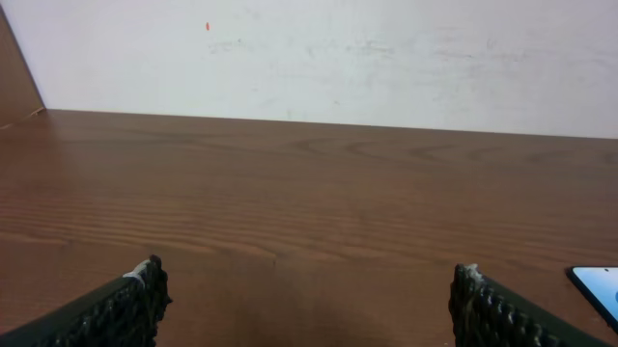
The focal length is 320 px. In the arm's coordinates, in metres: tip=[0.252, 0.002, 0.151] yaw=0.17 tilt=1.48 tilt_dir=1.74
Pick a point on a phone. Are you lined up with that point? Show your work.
Phone: pixel (595, 279)
Where the gripper would land if it went straight down: below the picture
Error right in the picture ~ 0.276 m
Error up in the picture ~ 0.138 m
Picture right, in the arm's axes = (cos(yaw), sin(yaw)) = (cos(0.17), sin(0.17)) = (0.986, 0.169)
Picture up, in the arm's axes = (-sin(yaw), cos(yaw)) = (-0.169, 0.986)
Move = error right * picture right + error up * picture up = 0.276 * (0.986, 0.169) + 0.138 * (-0.169, 0.986) = (0.249, 0.183) m
Target = tip + move = (0.252, 0.002) + (0.249, 0.183) = (0.501, 0.185) m
Distance to move = sqrt(0.249**2 + 0.183**2) = 0.309 m
Lined up (within 0.02 m)? 0.309 >= 0.02, so no
